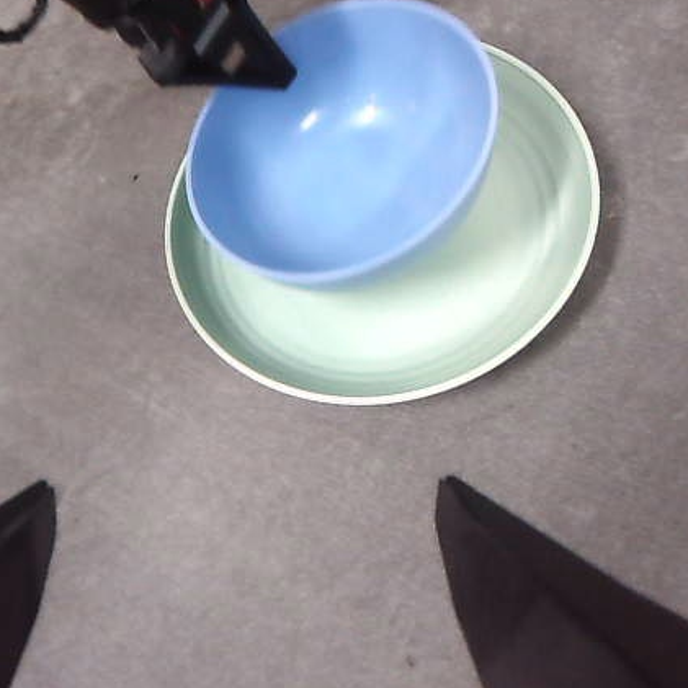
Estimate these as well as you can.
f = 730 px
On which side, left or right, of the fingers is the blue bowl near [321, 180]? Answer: Right.
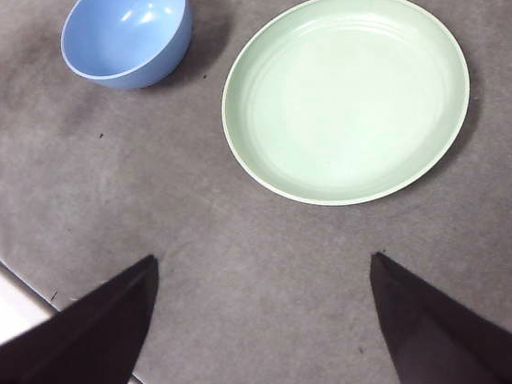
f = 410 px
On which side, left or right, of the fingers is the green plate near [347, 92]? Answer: Right.
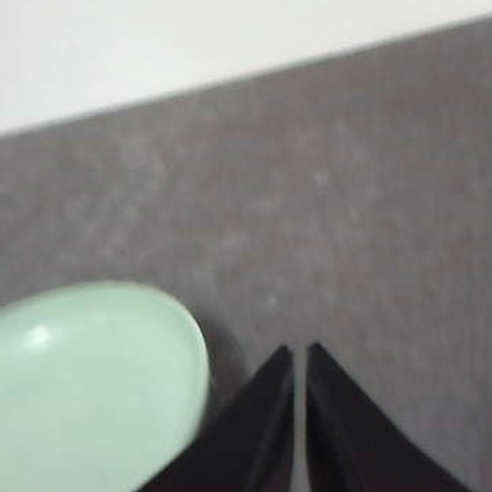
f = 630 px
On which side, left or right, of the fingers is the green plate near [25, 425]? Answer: Left.
